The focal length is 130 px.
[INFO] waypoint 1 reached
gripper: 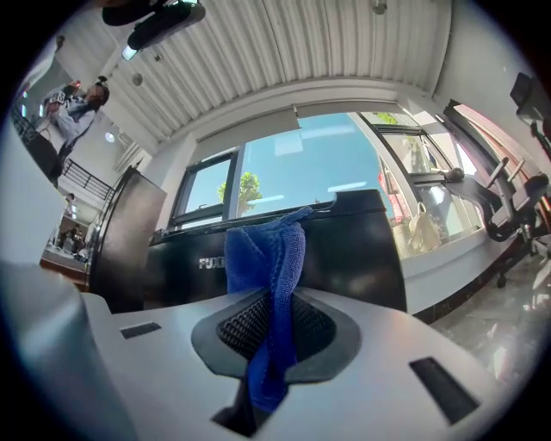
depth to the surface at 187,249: 0.15 m
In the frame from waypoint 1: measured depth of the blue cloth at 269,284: 0.10 m
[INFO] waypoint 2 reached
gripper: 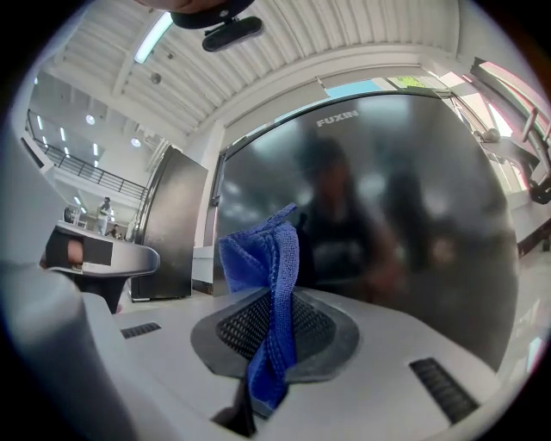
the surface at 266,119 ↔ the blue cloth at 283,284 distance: 2.01 m
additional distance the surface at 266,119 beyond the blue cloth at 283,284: 1.40 m
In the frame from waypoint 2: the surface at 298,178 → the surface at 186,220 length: 1.02 m
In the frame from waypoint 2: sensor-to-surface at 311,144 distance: 0.13 m
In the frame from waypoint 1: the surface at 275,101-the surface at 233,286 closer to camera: the surface at 233,286
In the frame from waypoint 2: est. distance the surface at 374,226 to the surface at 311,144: 0.11 m
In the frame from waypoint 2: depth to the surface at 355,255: 0.09 m
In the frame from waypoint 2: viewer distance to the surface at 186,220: 0.86 m
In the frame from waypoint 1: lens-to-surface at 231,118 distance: 1.71 m
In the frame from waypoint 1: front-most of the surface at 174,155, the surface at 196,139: the surface at 174,155
